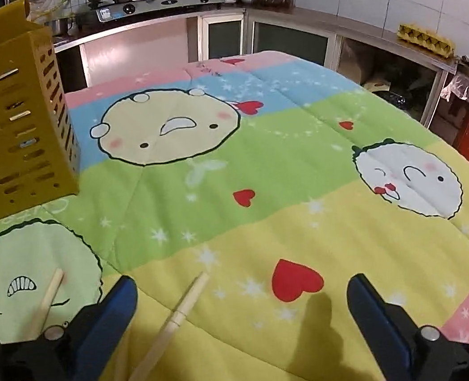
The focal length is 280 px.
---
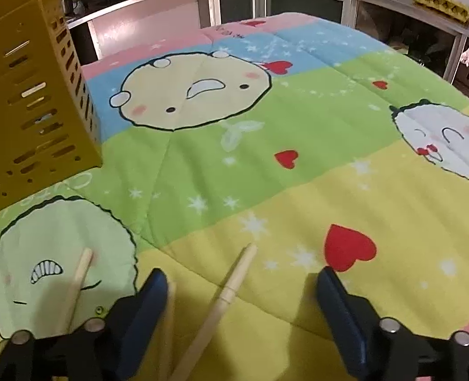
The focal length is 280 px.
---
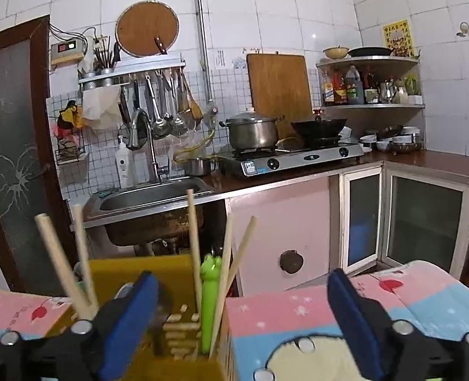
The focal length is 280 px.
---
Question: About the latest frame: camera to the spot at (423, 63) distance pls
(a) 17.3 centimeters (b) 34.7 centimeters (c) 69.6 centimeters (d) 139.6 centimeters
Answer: d

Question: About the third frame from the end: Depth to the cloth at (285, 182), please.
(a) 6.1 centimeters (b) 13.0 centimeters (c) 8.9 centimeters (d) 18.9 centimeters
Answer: d

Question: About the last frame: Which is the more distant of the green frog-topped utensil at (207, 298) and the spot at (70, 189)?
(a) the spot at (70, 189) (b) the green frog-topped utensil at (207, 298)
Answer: a

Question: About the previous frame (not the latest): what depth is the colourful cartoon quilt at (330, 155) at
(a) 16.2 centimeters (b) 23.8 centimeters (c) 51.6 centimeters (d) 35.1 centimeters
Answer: a

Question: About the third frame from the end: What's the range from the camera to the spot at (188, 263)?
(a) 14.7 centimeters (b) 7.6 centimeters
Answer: a

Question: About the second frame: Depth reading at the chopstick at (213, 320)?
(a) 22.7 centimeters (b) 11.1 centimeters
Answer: b

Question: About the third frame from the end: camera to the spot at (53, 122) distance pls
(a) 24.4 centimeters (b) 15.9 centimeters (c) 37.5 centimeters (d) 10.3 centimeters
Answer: b

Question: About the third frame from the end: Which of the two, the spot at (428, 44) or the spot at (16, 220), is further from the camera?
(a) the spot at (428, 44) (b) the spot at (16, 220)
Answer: a

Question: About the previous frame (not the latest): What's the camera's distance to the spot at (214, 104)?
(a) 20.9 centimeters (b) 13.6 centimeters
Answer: a

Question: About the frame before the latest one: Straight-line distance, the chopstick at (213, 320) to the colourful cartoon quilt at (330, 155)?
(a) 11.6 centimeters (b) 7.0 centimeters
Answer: a

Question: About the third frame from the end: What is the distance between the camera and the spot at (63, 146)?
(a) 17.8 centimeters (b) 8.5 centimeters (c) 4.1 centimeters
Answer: a

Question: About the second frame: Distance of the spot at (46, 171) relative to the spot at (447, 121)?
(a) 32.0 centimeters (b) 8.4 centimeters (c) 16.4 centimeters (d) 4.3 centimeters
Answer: a

